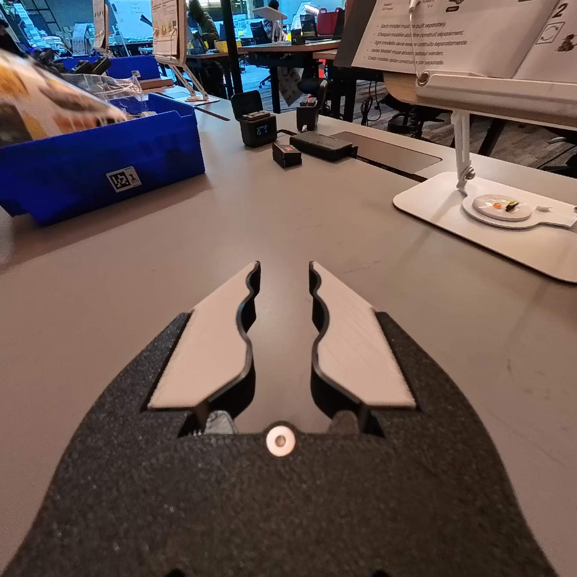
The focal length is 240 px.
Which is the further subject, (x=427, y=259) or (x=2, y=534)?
(x=427, y=259)

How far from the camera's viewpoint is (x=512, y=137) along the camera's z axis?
245.2 cm

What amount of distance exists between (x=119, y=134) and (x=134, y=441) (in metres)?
0.435

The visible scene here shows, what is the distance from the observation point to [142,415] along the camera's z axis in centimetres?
6.1

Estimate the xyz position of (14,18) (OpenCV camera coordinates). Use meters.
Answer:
(-4.266, -4.200, 3.770)

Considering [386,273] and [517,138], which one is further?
[517,138]

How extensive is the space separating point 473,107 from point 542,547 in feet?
1.026

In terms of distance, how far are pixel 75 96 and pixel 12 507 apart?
479 millimetres

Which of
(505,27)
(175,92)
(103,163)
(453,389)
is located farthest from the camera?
(175,92)

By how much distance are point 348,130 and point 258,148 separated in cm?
23.7

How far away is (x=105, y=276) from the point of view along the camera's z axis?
275 mm

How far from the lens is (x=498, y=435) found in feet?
0.502

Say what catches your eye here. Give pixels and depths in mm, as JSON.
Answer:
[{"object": "white stand", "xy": [483, 231], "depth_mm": 290}, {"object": "grey table", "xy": [281, 218], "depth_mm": 340}, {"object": "booklet", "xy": [47, 93], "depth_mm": 322}, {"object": "flat black box", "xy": [321, 145], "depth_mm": 470}]

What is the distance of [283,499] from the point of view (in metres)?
0.044

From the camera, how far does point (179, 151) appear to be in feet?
1.341

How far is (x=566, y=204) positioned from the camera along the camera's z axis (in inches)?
12.52

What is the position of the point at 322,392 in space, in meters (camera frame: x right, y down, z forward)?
(0.010, 0.032, 0.074)

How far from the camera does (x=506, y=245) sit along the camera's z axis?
0.269 meters
